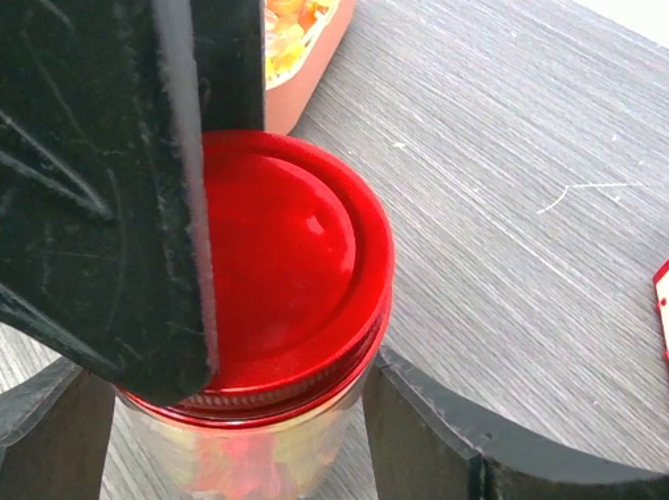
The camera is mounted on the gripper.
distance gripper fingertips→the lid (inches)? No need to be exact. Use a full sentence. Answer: The separation between the fingertips and the lid measures 2 inches.
